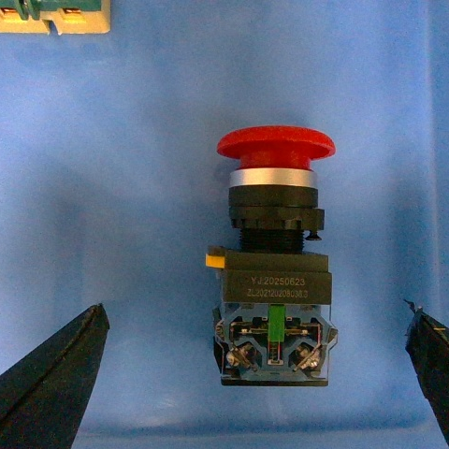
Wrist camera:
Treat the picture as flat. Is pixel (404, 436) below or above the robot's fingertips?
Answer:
below
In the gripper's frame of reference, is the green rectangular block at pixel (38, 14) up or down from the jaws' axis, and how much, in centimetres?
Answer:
up: 7.0 centimeters
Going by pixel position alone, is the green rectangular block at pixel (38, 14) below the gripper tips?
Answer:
no
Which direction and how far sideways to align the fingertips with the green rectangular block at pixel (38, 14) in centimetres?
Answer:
left: 7.0 centimeters
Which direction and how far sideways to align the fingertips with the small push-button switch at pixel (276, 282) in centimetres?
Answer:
right: 0.7 centimeters
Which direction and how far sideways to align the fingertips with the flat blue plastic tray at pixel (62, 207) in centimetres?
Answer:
left: 6.5 centimeters
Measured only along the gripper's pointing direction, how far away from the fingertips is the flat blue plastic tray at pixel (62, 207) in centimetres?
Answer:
roughly 4.3 centimeters
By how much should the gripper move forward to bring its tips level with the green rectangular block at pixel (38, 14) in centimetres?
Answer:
roughly 6.8 centimeters
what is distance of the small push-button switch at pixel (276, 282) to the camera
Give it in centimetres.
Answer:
roughly 10.2 centimeters
